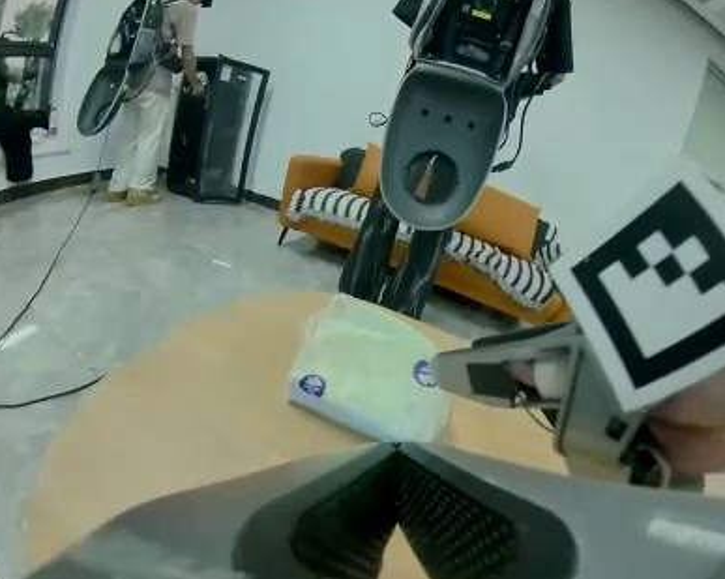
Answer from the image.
Q1. Need the closer of pixel (527,289) and pixel (265,162) to the camera.
A1. pixel (527,289)

Q2. Need the closer of pixel (371,141) and pixel (304,274) to the camera.
A2. pixel (304,274)

Q3. Find the distance between pixel (538,222) and the camera. A rough figure will do.
A3. 1.5m

Q4. Need depth of pixel (516,201) from the camera. A rough figure will do.
A4. 1.5m

Q5. Checking: how far is pixel (506,326) from my camera right now? A rough figure will do.
A5. 1.5m

